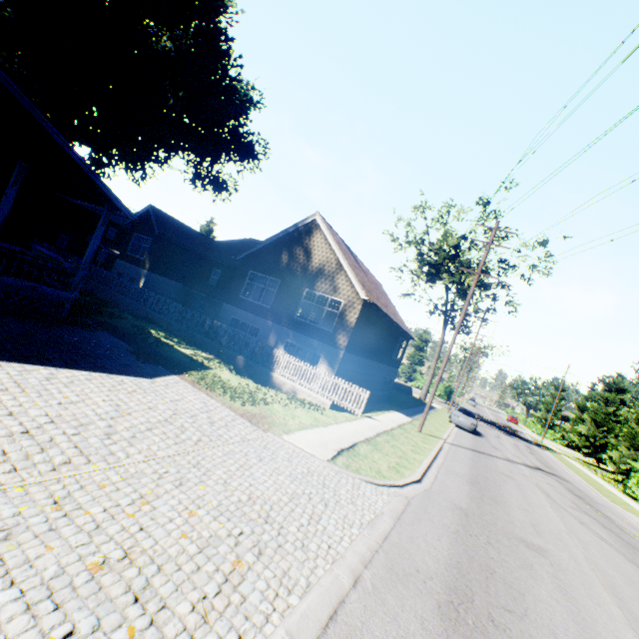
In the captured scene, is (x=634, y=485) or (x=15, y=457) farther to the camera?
(x=634, y=485)

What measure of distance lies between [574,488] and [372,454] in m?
16.7

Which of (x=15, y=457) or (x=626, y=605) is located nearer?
(x=15, y=457)

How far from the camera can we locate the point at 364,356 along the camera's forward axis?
2220 cm

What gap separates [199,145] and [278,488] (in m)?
33.0

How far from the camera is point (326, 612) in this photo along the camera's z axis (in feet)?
12.2

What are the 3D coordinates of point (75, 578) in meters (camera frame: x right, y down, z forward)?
(-2.28, 2.42, 2.98)

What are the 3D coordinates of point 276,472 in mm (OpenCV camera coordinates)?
(-884, 3118, 6500)

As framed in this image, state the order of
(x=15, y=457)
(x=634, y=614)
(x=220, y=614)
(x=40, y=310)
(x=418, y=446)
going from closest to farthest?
(x=220, y=614) → (x=15, y=457) → (x=634, y=614) → (x=40, y=310) → (x=418, y=446)

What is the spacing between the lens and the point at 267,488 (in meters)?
5.76

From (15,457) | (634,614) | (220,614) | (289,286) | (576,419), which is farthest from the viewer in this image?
(576,419)

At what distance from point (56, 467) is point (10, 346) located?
17.1ft

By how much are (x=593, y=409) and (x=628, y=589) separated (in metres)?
43.2

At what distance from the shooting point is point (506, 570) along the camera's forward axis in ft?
20.7

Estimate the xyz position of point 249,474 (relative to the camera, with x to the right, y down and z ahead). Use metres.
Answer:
(-1.33, 2.93, 6.03)

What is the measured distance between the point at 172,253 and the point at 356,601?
3072cm

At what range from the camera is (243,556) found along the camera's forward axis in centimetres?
401

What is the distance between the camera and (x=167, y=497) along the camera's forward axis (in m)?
4.56

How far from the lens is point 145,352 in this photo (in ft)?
38.5

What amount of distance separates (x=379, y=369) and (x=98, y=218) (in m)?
43.4

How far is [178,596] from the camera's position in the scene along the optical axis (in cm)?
318

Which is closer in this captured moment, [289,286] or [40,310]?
[40,310]

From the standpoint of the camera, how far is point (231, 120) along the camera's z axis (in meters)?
31.5
